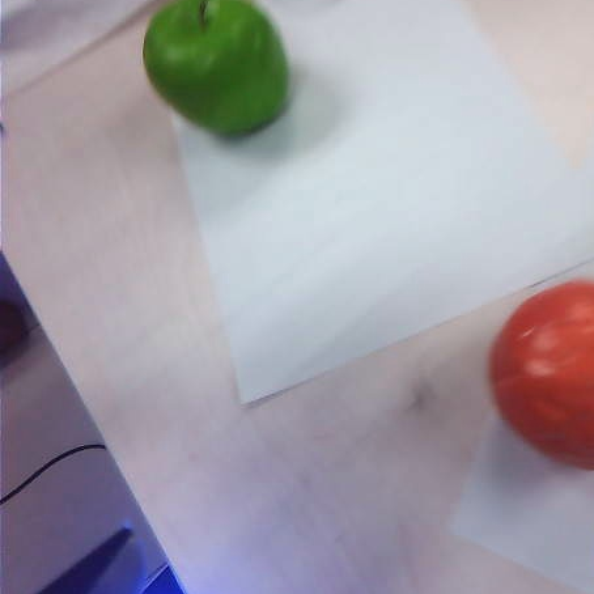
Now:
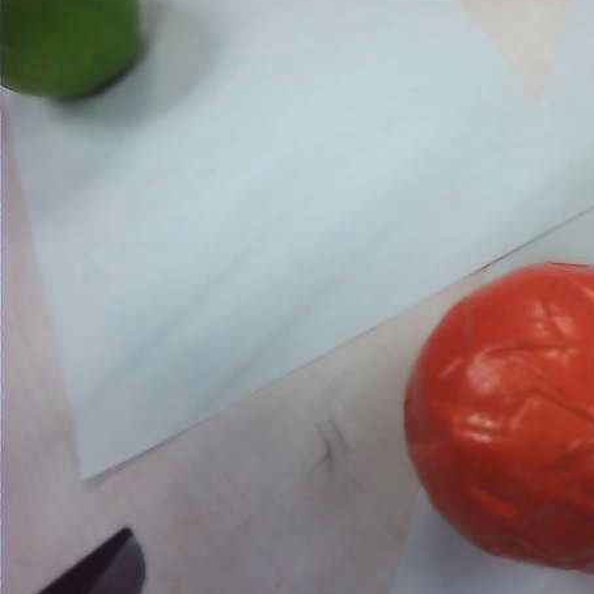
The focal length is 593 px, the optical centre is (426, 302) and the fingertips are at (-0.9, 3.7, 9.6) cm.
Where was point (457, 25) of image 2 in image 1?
[522, 110]
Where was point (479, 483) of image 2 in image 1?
[541, 399]
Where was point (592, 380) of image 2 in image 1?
out of view
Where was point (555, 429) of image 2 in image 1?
[589, 370]
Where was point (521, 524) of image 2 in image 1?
[566, 424]
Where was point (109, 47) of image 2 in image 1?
[269, 102]
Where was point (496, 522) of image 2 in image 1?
[550, 424]
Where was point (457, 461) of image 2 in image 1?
[527, 387]
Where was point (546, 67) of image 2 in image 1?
[585, 149]
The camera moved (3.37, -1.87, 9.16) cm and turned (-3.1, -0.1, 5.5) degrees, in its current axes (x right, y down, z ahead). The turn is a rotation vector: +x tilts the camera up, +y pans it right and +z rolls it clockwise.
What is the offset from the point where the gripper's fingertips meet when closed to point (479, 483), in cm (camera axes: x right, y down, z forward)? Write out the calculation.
Same point in image 1: (541, 399)
Lens distortion: small
Corrected for the turn = (541, 399) rotated by (3.1, 0.1, -5.5) degrees = (548, 355)
Shift in y = 355 - 483 = -128 px
Pixels from centre = 355 - 302 = 53 px
Depth = (focal length · move down - pixels from centre · move ahead) / shift = (593 · (-1.87) - 53 · 9.16) / (-128) = (-1108.91 - 485.48) / (-128) = -1594.39 / (-128) = 12.5 cm
Right of the camera = (x - centre x) · depth / focal length = (479 - 426) · 12.5 / 593 = 1.1 cm
Down from the camera = (y - centre y) · depth / focal length = (483 - 302) · 12.5 / 593 = 3.8 cm
Offset = (right, down, depth) - fingertips = (1.1, 3.8, 12.5) - (-0.9, 3.7, 9.6) = (2.0, 0.1, 2.9) cm
Is that point where the fingertips would close? no
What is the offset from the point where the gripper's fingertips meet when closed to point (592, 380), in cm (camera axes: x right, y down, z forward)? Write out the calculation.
Same point in image 1: out of view, so can't triangulate
Depth ≈ 12.1 cm
Right of the camera = (x - centre x) · depth / focal length = (592 - 426) · 12.1 / 593 = 3.4 cm
Down from the camera = (y - centre y) · depth / focal length = (380 - 302) · 12.1 / 593 = 1.6 cm
Offset = (right, down, depth) - fingertips = (3.4, 1.6, 12.1) - (-0.9, 3.7, 9.6) = (4.3, -2.1, 2.5) cm
Is that point where the fingertips would close? no
